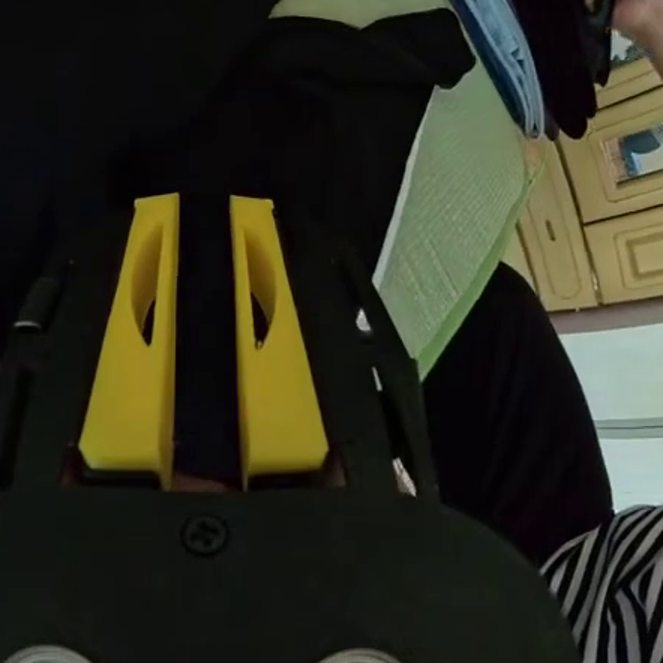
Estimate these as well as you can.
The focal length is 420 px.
How much distance separates the camera from pixel [479, 395]? Roughly is fine. Spell it out.

Five hundred five millimetres

Pixel [515, 87] and pixel [335, 0]: which one is nearer to the camera?

Pixel [335, 0]

Less than 1000 millimetres from the camera: is that where pixel [578, 207] is? (Y/N)

N

